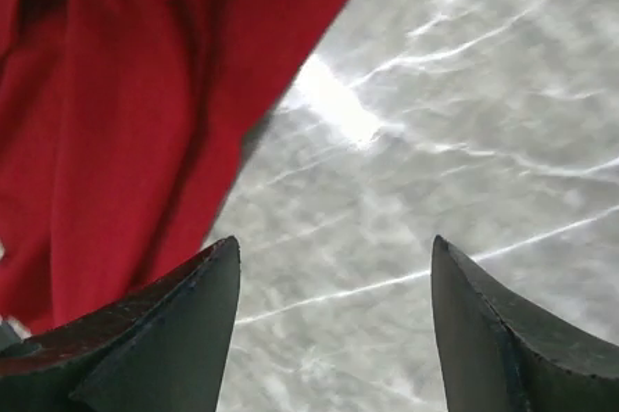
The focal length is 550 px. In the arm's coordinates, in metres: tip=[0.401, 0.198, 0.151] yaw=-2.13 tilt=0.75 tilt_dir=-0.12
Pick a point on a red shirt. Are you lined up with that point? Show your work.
Red shirt: pixel (107, 35)
Going straight down, the gripper lands at: (446, 169)
Error right in the picture ≈ -0.204 m
Error up in the picture ≈ 0.069 m
Picture right, in the arm's axes = (cos(yaw), sin(yaw)) = (cos(-2.13), sin(-2.13)) = (-0.531, -0.848)
Picture up, in the arm's axes = (-sin(yaw), cos(yaw)) = (0.848, -0.531)
Move = error right × picture right + error up × picture up = -0.204 × (-0.531, -0.848) + 0.069 × (0.848, -0.531) = (0.167, 0.136) m
New position = tip + move = (0.401, 0.198) + (0.167, 0.136) = (0.568, 0.334) m
Distance to move = √(0.167² + 0.136²) = 0.215 m
Lined up (within 0.02 m)? 0.215 ≥ 0.02, so no
